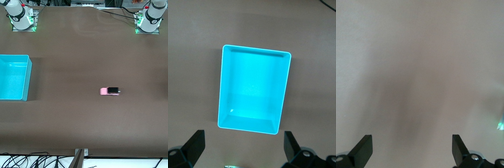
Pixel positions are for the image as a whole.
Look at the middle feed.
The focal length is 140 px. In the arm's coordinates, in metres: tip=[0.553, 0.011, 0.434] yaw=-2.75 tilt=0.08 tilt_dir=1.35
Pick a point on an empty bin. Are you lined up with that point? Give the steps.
Empty bin: at (253, 89)
Going straight down, the gripper lands at: (255, 79)
Offset right in the image ≈ -0.009 m
Offset up in the image ≈ -0.044 m
Image right, in the arm's axes = (cos(yaw), sin(yaw)) = (cos(-2.75), sin(-2.75)) = (-0.924, -0.382)
Image up, in the arm's axes = (-sin(yaw), cos(yaw)) = (0.382, -0.924)
Move = offset right * image right + offset up * image up = -0.009 * (-0.924, -0.382) + (-0.044) * (0.382, -0.924) = (-0.008, 0.044) m
Target = tip + move = (0.553, 0.011) + (-0.008, 0.044) = (0.545, 0.055) m
Distance to move = sqrt((-0.008)^2 + 0.044^2) = 0.045 m
Lined up (within 0.02 m)? 0.045 >= 0.02, so no
